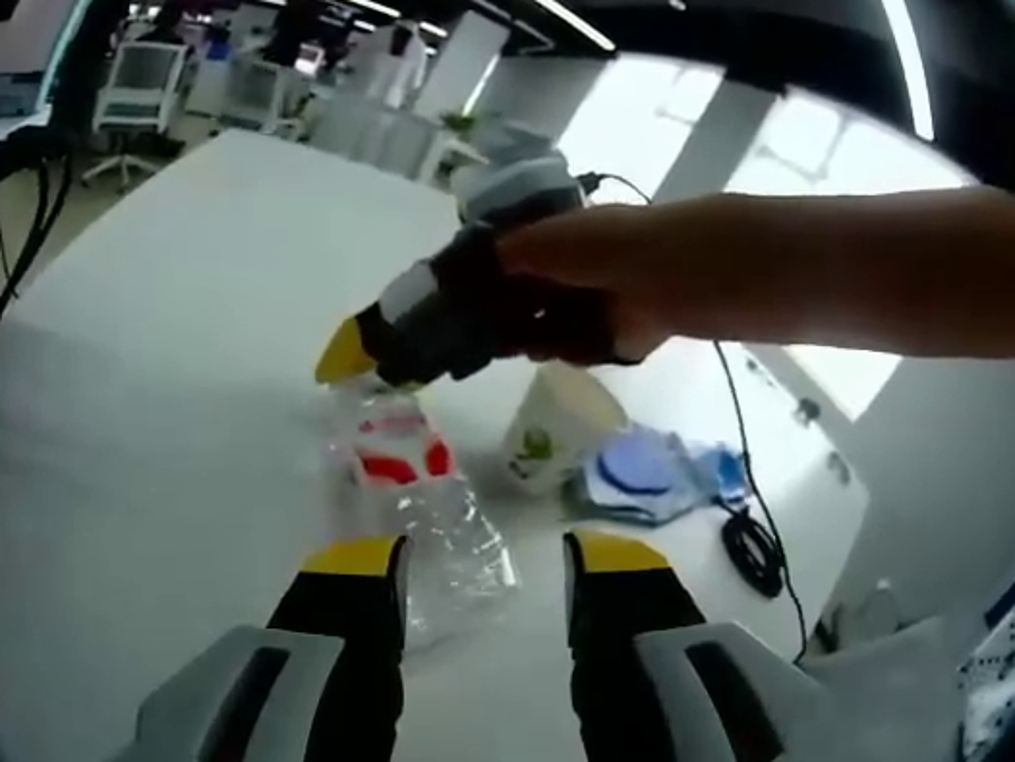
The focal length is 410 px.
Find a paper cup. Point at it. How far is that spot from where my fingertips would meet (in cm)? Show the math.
Where the fingertips would meet: at (466, 522), depth ~ 12.4 cm
Paper cup: at (571, 416), depth ~ 24.3 cm
Forward = object depth - fingertip depth = 24.3 - 12.4 = 11.9 cm
Right of the fingertips ~ 6.1 cm
Down from the fingertips ~ -1.9 cm
Total distance = sqrt(forward**2 + right**2 + down**2) = sqrt(11.9**2 + 6.1**2 + (-1.9)**2) = 13.5 cm
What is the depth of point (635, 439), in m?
0.406
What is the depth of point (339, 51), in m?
2.311
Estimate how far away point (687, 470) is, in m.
0.403
